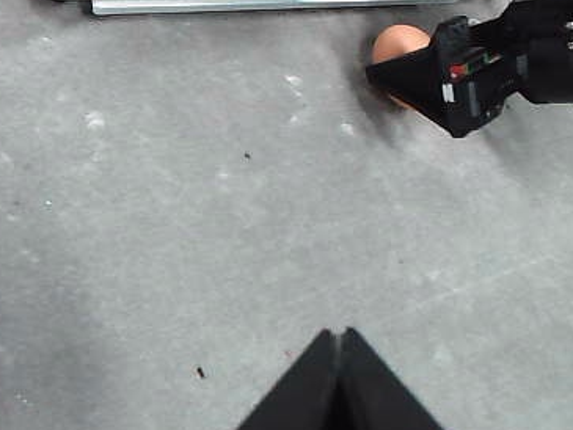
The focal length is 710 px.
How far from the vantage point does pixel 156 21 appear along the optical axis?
1.354ft

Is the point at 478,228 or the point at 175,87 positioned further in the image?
the point at 478,228

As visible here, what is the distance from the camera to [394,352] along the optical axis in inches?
14.48

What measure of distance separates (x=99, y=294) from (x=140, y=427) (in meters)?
0.060

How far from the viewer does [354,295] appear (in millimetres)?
374

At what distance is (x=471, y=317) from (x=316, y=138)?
0.136m

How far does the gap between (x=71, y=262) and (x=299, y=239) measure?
0.376 ft

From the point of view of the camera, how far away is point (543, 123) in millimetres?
511

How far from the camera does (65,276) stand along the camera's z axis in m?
0.321

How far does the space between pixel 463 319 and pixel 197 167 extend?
0.169 metres

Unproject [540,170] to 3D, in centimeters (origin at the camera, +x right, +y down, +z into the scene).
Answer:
(17.6, -3.1, 48.3)

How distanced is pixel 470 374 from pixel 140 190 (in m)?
0.196

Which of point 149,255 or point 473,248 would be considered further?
point 473,248

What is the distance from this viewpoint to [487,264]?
1.381 ft

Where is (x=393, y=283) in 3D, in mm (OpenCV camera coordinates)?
(58, 37, 388)

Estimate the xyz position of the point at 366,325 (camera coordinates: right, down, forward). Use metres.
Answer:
(0.041, 0.057, 0.369)

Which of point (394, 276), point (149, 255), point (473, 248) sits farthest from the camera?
point (473, 248)

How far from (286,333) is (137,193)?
0.100 m

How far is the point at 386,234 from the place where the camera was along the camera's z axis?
40.3 centimetres

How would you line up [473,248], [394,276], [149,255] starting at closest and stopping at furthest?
[149,255] < [394,276] < [473,248]

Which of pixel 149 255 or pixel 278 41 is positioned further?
pixel 278 41

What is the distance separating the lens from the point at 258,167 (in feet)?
1.283

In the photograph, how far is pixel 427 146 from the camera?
45.0 cm
